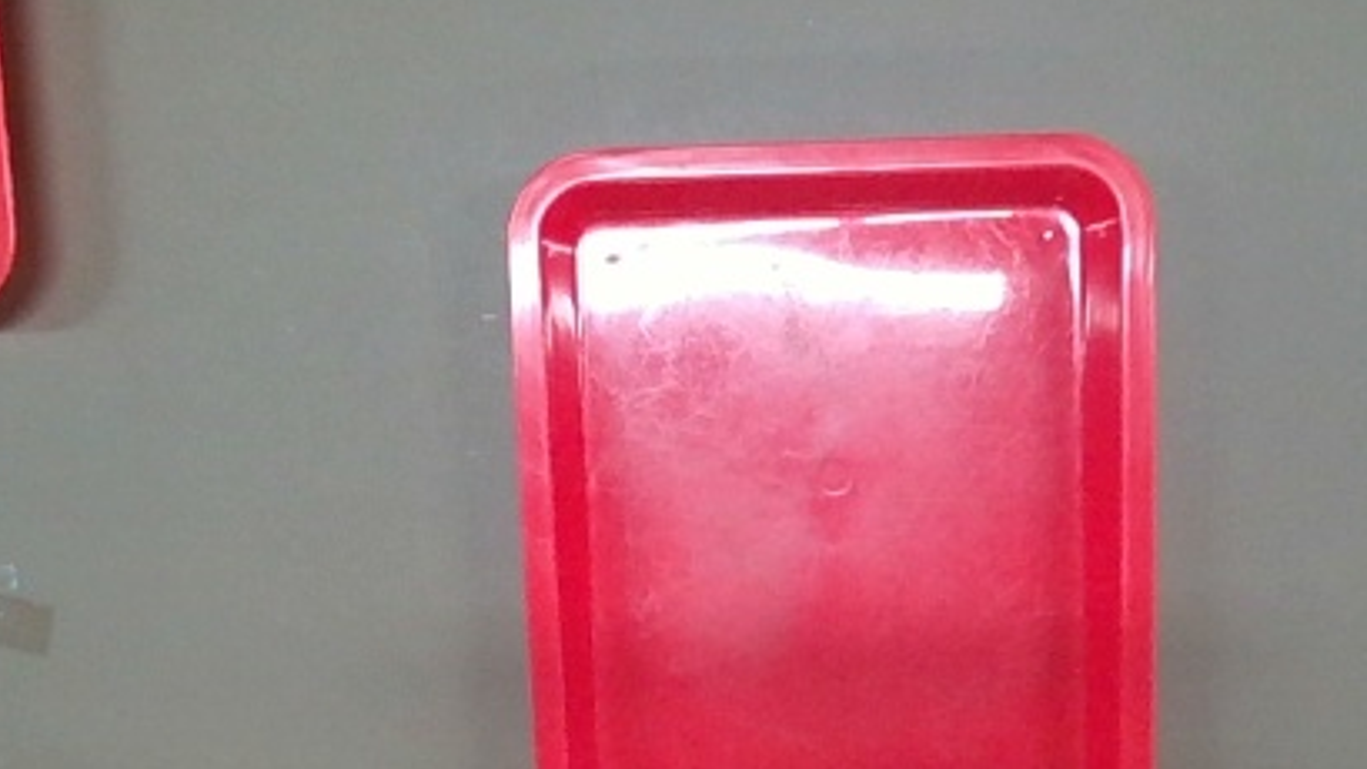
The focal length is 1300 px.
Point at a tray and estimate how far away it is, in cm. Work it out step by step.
Pixel: (833, 529)
Opposite edges: (524, 545), (1155, 525)
Apparent size = sqrt((1155 - 524)^2 + (545 - 525)^2) = 631 px
Actual size ≈ 26.4 cm
Depth = focal length * actual size / apparent size = 1300 * 26.4 / 631 = 54.4 cm
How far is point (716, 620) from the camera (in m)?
0.572
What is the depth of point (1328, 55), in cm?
53.9
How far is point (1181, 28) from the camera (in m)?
0.539
